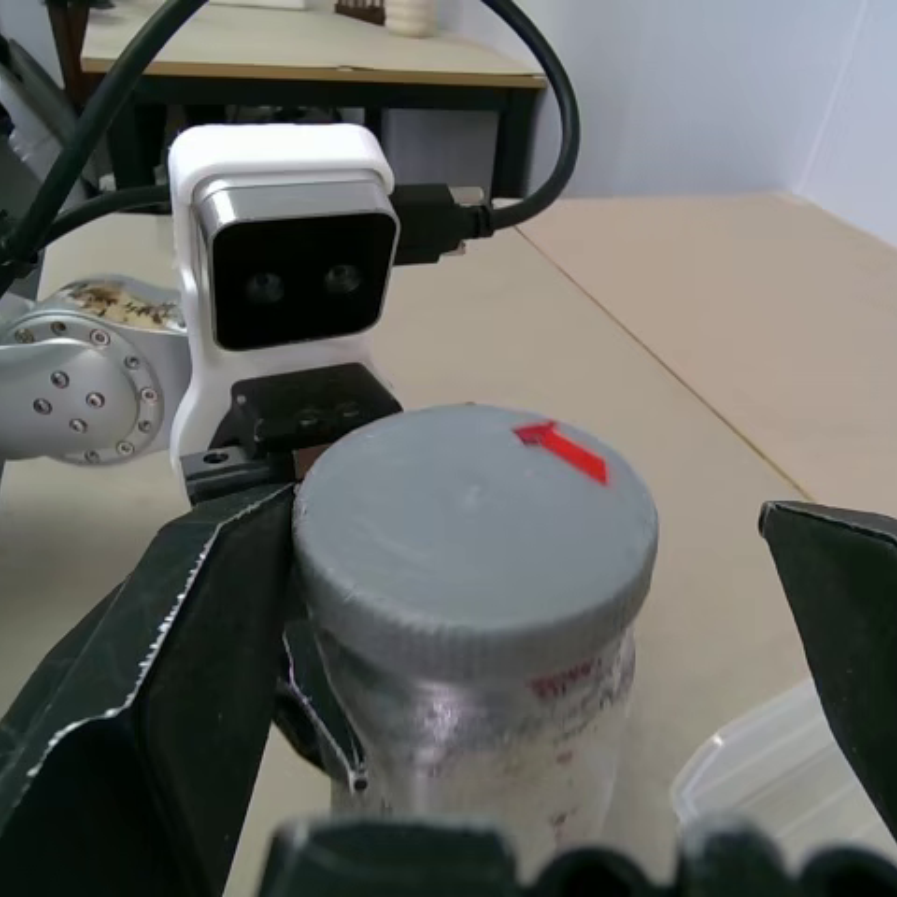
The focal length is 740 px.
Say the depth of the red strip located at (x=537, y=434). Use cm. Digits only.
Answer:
11.4
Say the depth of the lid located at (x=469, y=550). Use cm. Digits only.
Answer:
9.2
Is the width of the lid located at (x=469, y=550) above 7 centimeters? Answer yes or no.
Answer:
no
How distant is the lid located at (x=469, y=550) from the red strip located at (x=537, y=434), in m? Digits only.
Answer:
0.028
